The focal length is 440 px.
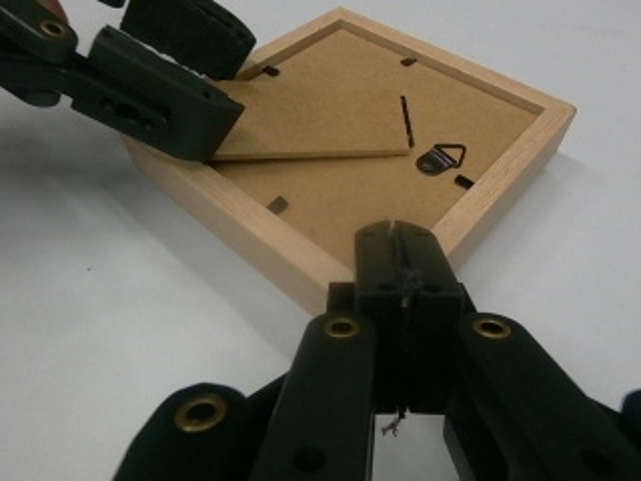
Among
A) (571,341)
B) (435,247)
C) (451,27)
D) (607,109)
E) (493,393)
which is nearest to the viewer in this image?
(493,393)

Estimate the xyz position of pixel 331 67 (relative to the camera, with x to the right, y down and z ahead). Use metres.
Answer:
(0.005, -0.073, 0.184)

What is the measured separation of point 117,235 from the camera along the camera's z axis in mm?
168

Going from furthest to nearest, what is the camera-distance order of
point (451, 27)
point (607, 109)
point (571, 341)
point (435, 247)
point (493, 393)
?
point (451, 27)
point (607, 109)
point (571, 341)
point (435, 247)
point (493, 393)

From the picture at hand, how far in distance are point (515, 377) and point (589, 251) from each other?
0.394 feet

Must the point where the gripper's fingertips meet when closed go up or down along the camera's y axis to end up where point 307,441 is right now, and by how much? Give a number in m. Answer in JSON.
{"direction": "down", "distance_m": 0.017}

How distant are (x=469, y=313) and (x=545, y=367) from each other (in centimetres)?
1.7

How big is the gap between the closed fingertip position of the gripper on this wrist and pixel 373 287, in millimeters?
35

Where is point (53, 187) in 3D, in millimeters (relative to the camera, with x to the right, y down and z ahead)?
(-110, -22, 186)

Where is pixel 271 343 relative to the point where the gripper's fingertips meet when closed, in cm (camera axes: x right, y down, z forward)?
(-3.1, 2.6, 2.7)

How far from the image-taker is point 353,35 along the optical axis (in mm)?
200

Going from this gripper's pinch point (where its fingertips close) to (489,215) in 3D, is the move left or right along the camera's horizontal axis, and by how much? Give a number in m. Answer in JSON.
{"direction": "right", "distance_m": 0.038}

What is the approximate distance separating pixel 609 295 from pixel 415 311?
108 mm

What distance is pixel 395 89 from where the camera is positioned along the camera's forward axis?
0.569ft

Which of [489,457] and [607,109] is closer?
[489,457]

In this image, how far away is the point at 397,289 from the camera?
7.6 cm

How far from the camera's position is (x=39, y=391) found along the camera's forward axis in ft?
0.438

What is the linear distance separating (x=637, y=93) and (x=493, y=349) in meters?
0.220

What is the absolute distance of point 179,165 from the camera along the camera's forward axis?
145 mm

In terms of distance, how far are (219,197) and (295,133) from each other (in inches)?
1.40

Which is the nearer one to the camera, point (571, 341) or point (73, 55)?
point (73, 55)

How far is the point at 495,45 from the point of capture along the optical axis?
242mm

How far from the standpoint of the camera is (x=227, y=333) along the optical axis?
142 millimetres

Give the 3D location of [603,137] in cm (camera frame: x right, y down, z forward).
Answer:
(13.0, -4.7, 19.1)

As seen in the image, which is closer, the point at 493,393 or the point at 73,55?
the point at 493,393

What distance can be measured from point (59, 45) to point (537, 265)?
155 mm

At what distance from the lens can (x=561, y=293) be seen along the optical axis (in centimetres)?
14.4
